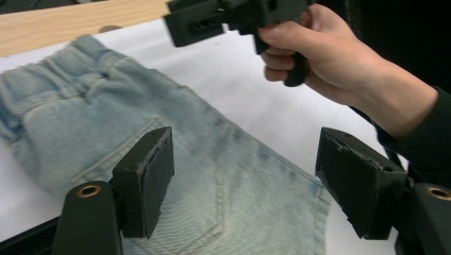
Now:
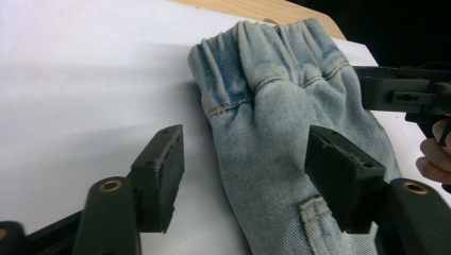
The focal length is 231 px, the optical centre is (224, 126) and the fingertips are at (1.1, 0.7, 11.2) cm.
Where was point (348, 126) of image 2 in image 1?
[149, 99]
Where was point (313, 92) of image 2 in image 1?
[99, 92]
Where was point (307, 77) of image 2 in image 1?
[85, 84]
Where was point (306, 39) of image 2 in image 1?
[78, 56]
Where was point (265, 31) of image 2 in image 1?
[29, 69]
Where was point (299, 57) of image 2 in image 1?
[74, 73]
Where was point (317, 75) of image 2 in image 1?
[94, 80]
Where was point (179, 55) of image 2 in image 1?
out of view
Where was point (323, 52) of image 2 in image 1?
[95, 59]
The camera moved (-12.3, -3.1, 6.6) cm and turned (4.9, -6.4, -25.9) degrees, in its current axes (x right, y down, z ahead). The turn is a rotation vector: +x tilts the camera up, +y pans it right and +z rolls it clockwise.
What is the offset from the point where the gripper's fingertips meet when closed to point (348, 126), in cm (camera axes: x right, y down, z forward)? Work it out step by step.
Match in image 1: (149, 99)
Lens distortion: small
Corrected for the turn = (149, 99) rotated by (-4.9, 6.4, 25.9) degrees = (191, 95)
Shift in x = 191 − 348 = -157 px
Pixels from centre = 191 − 224 = -33 px
Depth = (focal length × move right − pixels from centre × move ahead) / shift = (231 × (-12.3) − (-33) × 6.6) / (-157) = (-2841.3 − (-217.8)) / (-157) = -2623.5 / (-157) = 16.7 cm
Right of the camera = (x − centre x) × depth / focal length = (348 − 224) × 16.7 / 231 = 9.0 cm
Down from the camera = (y − centre y) × depth / focal length = (126 − 126) × 16.7 / 231 = 0.0 cm
Offset = (right, down, depth) − fingertips = (9.0, 0.0, 16.7) − (1.1, 0.7, 11.2) = (7.9, -0.7, 5.5) cm
Would the fingertips close on that exact spot? no
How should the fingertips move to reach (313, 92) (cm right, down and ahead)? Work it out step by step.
Match in image 1: (99, 92)
Lens distortion: small
Corrected for the turn = (99, 92) rotated by (-4.9, 6.4, 25.9) degrees = (153, 70)
Shift in x = 153 − 313 = -160 px
Pixels from centre = 153 − 224 = -71 px
Depth = (focal length × move right − pixels from centre × move ahead) / shift = (231 × (-12.3) − (-71) × 6.6) / (-160) = (-2841.3 − (-468.6)) / (-160) = -2372.7 / (-160) = 14.8 cm
Right of the camera = (x − centre x) × depth / focal length = (313 − 224) × 14.8 / 231 = 5.7 cm
Down from the camera = (y − centre y) × depth / focal length = (92 − 126) × 14.8 / 231 = -2.2 cm
Offset = (right, down, depth) − fingertips = (5.7, -2.2, 14.8) − (1.1, 0.7, 11.2) = (4.6, -2.9, 3.6) cm
Would the fingertips close on that exact spot? no
